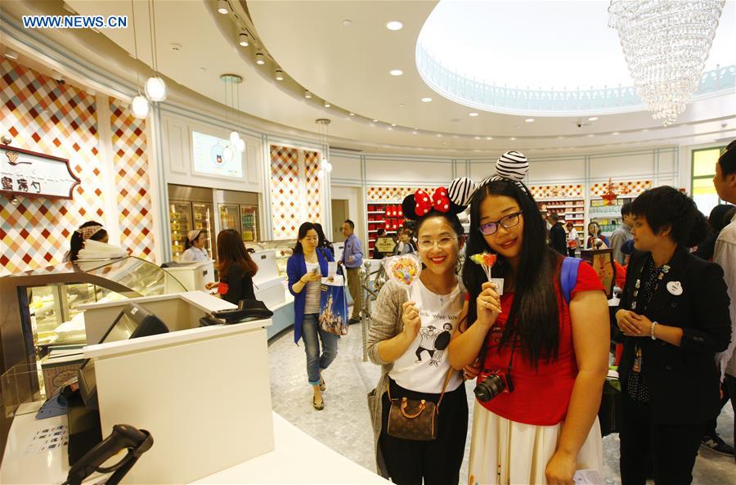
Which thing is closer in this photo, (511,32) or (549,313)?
(549,313)

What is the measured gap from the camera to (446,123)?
8.68m

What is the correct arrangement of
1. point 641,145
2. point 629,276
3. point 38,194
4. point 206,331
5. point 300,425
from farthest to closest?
1. point 641,145
2. point 38,194
3. point 300,425
4. point 629,276
5. point 206,331

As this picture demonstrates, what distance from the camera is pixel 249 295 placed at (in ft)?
10.7

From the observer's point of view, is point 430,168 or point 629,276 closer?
point 629,276

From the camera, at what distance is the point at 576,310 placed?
44.8 inches

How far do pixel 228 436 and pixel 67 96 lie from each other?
19.3 feet

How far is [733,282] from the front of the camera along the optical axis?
5.70 ft

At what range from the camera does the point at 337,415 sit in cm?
314

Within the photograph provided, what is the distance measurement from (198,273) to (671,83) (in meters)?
6.10

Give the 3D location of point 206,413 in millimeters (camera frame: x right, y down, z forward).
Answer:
(-493, 522, 1043)

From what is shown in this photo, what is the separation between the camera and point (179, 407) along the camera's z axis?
1.00 metres

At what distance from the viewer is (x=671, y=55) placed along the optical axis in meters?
3.91

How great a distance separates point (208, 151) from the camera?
22.5 ft

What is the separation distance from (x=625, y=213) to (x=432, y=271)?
1.77 metres

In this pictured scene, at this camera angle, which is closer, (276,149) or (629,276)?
(629,276)

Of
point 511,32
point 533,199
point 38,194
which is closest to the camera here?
point 533,199

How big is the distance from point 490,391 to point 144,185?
644cm

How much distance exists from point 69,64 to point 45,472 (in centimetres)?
524

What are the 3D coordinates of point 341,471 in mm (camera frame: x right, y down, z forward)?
(-81, 701, 1046)

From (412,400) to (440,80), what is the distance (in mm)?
6681

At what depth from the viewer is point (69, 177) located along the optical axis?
4.68m

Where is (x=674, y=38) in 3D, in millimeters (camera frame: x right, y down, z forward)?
(3405, -2264, 3799)
